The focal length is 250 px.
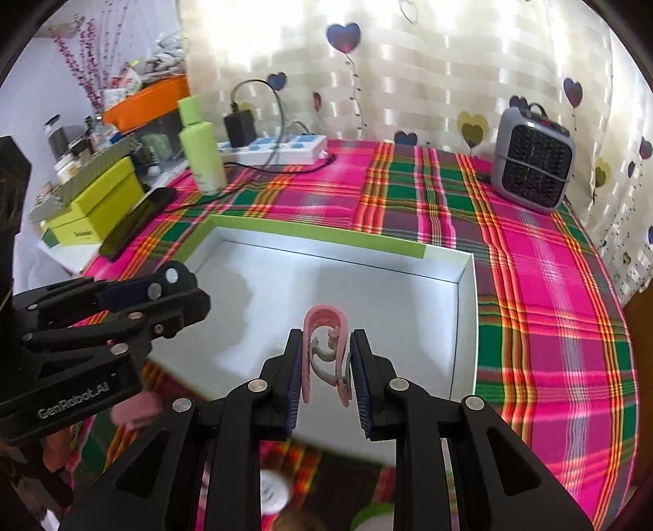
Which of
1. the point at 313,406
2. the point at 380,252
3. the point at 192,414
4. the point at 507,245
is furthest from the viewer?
the point at 507,245

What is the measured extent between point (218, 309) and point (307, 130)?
0.404 m

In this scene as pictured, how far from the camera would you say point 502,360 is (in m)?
0.141

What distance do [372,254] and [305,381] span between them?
12.1 cm

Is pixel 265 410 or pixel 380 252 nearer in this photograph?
pixel 265 410

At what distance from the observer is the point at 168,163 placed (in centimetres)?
46.6

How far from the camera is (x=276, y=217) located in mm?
273

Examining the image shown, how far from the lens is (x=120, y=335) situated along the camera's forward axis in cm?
7.5

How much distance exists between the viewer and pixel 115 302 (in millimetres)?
114

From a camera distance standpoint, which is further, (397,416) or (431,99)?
(431,99)

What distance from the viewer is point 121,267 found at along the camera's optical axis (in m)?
0.256

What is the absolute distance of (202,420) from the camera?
0.205 feet

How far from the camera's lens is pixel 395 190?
29.3cm

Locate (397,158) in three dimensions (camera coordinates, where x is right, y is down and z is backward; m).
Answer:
(0.116, -0.184, -0.360)

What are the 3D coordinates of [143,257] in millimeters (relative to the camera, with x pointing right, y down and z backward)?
(-232, -22, -261)

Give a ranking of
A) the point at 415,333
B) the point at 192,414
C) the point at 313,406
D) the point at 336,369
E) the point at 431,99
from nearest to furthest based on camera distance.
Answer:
the point at 192,414 → the point at 336,369 → the point at 313,406 → the point at 415,333 → the point at 431,99

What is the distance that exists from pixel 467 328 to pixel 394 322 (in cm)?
5.3

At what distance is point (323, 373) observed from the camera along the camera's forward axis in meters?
0.107

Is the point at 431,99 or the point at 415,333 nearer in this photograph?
the point at 415,333

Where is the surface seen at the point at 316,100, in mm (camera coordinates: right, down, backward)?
(-16, -344, -411)

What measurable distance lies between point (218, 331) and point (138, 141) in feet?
1.742

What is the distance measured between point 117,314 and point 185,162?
0.542 meters

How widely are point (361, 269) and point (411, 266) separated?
4.2 centimetres
